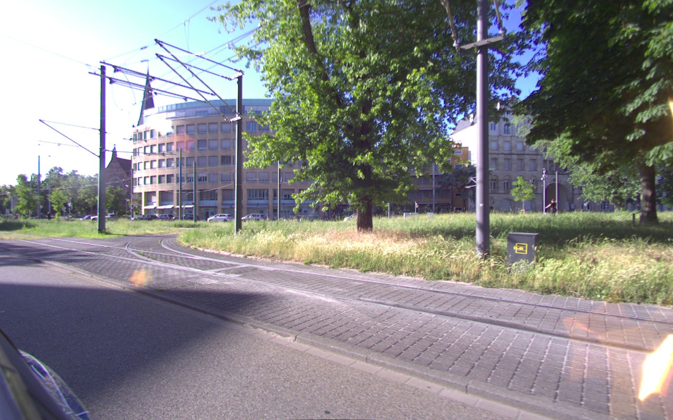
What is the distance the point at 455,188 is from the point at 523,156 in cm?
1629

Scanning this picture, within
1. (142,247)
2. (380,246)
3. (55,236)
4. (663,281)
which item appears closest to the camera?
(663,281)

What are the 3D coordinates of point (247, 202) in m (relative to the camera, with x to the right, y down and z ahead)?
(-17.98, -1.28, 75.24)

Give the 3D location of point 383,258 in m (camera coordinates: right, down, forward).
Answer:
(1.29, 1.21, 8.70)

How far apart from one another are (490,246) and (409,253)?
1.85 meters

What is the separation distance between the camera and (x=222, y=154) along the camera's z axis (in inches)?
2953

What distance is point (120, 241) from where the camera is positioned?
19063 millimetres

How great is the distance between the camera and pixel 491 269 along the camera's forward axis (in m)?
7.47

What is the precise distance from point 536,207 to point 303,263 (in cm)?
7686

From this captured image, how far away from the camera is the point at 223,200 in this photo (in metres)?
75.5

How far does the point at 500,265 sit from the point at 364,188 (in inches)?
182

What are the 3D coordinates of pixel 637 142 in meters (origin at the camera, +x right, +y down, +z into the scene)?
(7.83, -1.65, 8.94)

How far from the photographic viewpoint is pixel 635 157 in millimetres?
9833

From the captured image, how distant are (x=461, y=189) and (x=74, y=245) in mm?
73104

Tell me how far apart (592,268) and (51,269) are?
42.8ft

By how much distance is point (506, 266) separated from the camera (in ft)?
23.9

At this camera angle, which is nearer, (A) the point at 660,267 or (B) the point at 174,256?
(A) the point at 660,267

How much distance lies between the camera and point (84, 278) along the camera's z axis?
27.2 feet

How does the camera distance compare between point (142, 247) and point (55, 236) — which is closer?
point (142, 247)

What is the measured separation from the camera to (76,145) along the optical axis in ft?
74.4

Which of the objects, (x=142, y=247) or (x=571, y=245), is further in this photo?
(x=142, y=247)

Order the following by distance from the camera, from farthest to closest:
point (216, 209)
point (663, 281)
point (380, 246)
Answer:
point (216, 209) > point (380, 246) > point (663, 281)

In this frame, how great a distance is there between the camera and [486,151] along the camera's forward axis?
8.00 metres
